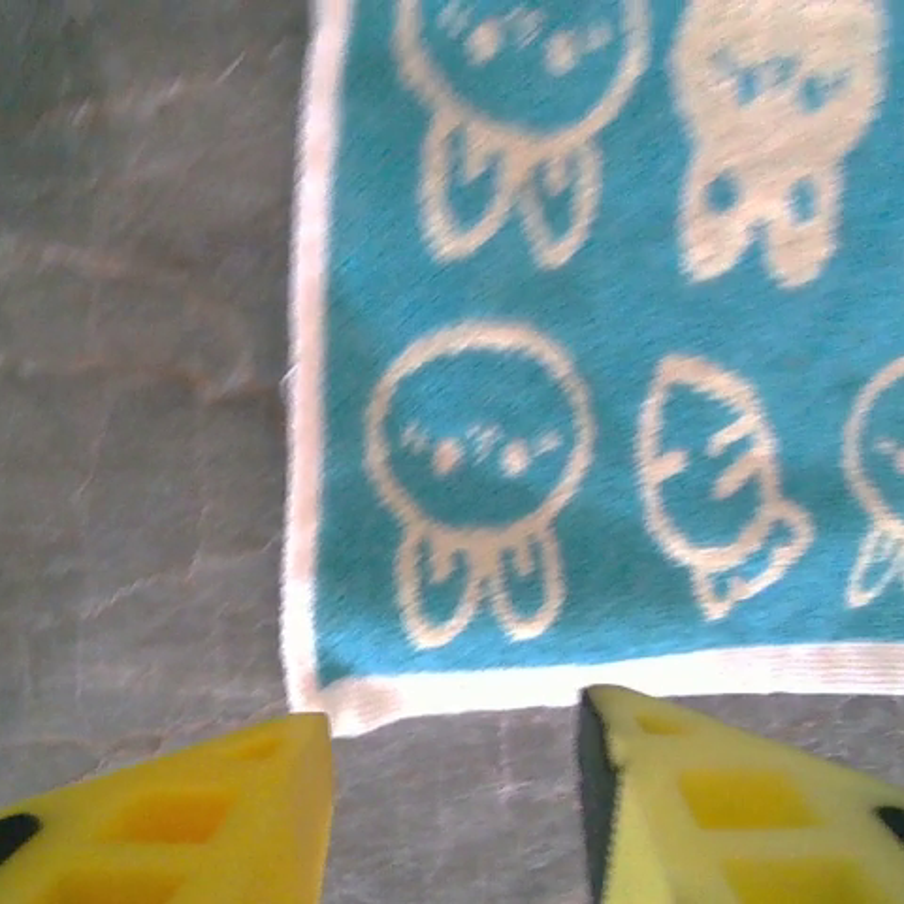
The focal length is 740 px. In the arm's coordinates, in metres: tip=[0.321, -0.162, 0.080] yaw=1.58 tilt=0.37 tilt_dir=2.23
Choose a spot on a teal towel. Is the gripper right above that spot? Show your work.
Teal towel: at (671, 377)
Where the gripper would land: (368, 568)
Error right in the image ≈ 0.069 m
Error up in the image ≈ 0.033 m
Image right, in the arm's axes = (cos(yaw), sin(yaw)) = (cos(1.58), sin(1.58)) = (-0.009, 1.000)
Image up, in the arm's axes = (-sin(yaw), cos(yaw)) = (-1.000, -0.009)
Move = error right × image right + error up × image up = 0.069 × (-0.009, 1.000) + 0.033 × (-1.000, -0.009) = (-0.034, 0.069) m
New position = tip + move = (0.321, -0.162) + (-0.034, 0.069) = (0.287, -0.093) m
Length of the move = √((-0.034)² + 0.069²) = 0.077 m
Lined up (within 0.02 m)? 0.077 ≥ 0.02, so no
